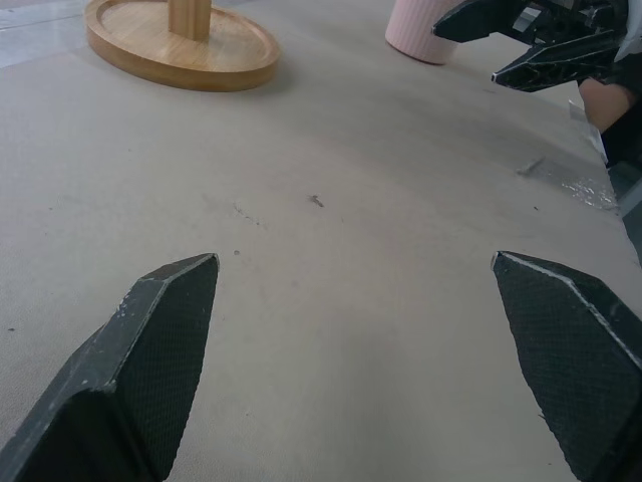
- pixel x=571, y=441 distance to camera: 70 mm.
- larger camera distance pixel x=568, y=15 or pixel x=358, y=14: Pixel x=358, y=14.
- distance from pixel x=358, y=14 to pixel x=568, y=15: 274 mm.
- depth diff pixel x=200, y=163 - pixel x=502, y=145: -116 mm.
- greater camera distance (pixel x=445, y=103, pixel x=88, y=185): Pixel x=445, y=103.
